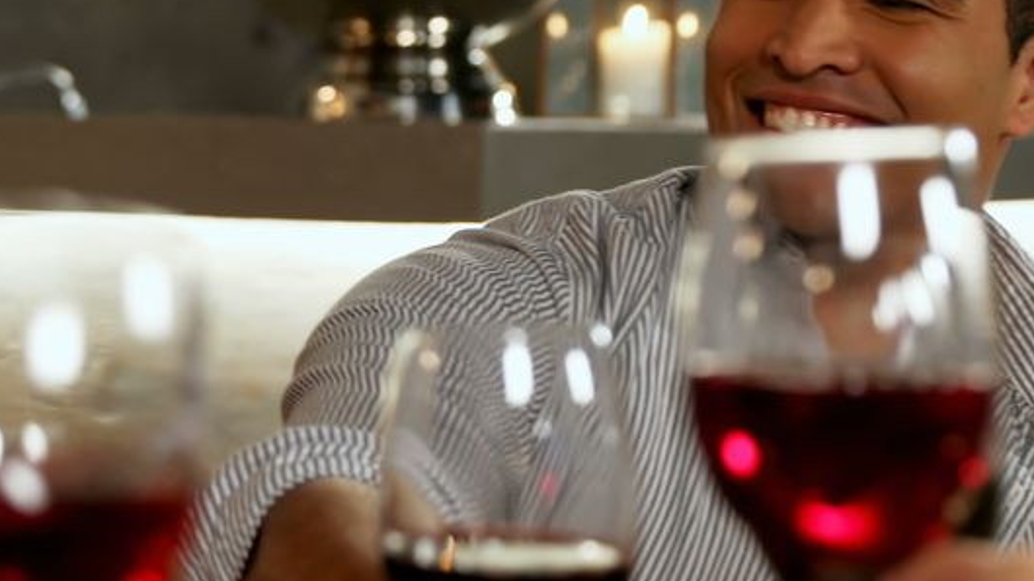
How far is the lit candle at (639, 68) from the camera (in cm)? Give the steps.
Opposite edges: (634, 3), (634, 120)
Physical span ≈ 14.4 cm
Span in the image = 120 − 3 = 117 px
Focal length ≈ 2520 px
Distance = focal length × physical span / span in the image = 2520 × 14.4 / 117 = 310.2 cm
